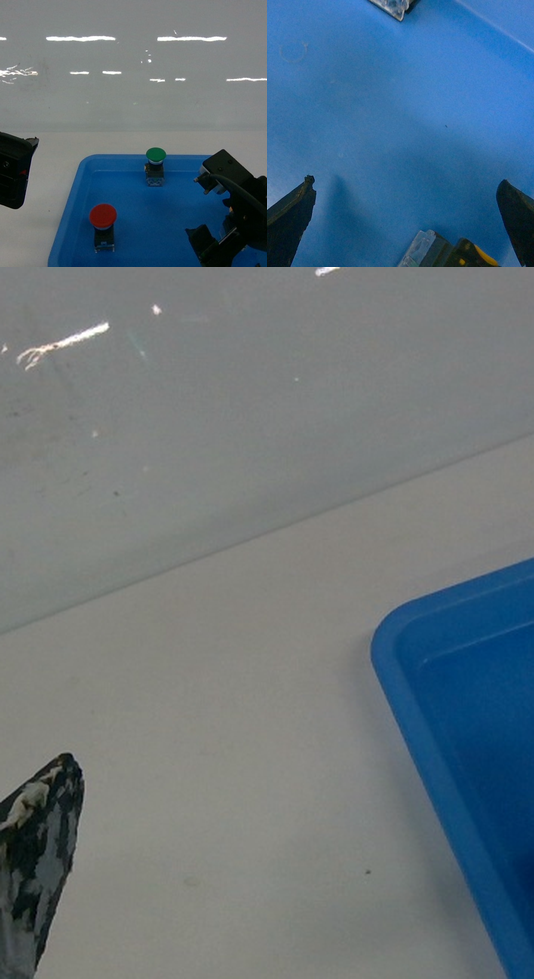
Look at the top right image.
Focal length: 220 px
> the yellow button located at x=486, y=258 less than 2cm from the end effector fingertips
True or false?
false
